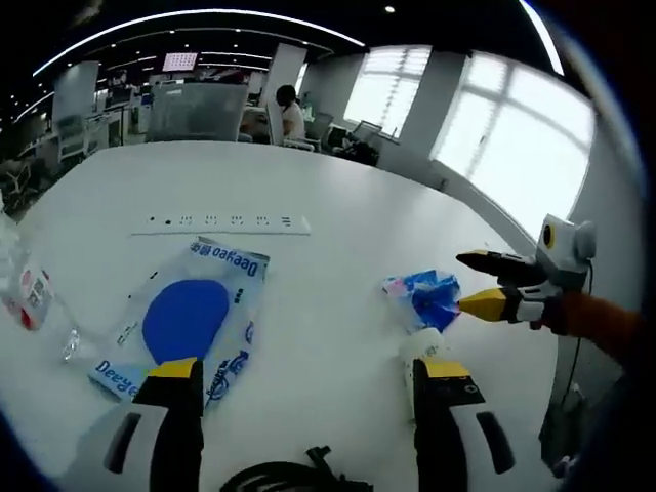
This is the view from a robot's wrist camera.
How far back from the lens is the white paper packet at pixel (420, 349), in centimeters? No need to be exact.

20

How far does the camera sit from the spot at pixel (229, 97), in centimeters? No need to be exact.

68

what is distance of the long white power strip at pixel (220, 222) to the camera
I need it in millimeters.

311

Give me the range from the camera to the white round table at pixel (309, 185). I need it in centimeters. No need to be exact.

48

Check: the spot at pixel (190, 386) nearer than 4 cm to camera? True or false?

False

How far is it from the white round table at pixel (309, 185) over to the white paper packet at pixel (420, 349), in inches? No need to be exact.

16

